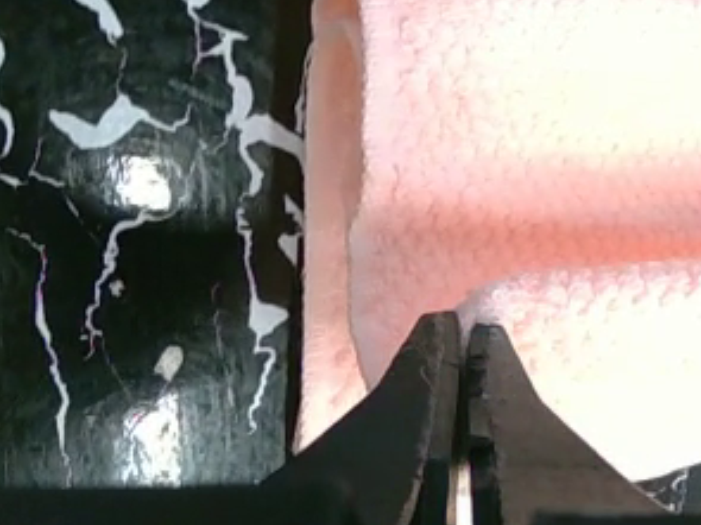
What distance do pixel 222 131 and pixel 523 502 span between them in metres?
0.125

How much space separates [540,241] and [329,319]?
0.151 ft

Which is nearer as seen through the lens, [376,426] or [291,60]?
[376,426]

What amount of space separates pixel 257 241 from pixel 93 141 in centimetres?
3.7

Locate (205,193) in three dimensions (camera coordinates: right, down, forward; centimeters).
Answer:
(-2.8, -1.4, 18.7)

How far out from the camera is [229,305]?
0.193 m

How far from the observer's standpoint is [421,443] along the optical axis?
9.4 centimetres

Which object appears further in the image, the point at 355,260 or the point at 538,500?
the point at 355,260

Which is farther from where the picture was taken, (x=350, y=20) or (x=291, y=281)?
(x=291, y=281)

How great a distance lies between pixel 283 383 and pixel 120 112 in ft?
0.212

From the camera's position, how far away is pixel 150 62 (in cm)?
17.9

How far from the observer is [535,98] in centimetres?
17.9

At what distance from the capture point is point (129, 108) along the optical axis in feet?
0.587

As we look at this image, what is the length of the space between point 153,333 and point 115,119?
42 millimetres

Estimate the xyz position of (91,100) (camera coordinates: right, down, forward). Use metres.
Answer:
(-0.047, -0.030, 0.176)

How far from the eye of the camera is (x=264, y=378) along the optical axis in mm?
198

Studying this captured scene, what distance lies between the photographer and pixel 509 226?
181 millimetres

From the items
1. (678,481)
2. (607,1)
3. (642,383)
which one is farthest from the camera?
(678,481)

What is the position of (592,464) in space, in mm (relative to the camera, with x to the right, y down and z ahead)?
(23, 19, 88)

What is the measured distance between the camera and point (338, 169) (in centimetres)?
18.5

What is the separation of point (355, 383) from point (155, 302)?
0.043 m

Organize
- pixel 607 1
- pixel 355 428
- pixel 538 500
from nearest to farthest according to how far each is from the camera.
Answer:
pixel 538 500 → pixel 355 428 → pixel 607 1

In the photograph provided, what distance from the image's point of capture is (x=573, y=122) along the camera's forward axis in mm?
183
